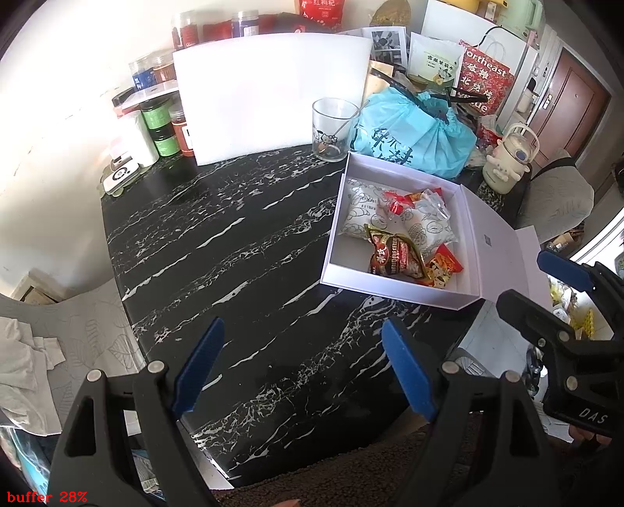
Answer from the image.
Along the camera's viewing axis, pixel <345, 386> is 27.4 cm out.
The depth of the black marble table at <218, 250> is 36.2 cm.
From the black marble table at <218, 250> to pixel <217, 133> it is 24.4 cm.
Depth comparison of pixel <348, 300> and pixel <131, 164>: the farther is pixel <131, 164>.
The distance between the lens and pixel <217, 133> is 41.0 cm.
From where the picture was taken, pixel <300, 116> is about 42.5 cm away.
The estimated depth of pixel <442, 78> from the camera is 49.5 cm.
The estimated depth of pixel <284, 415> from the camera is 25.3 cm.
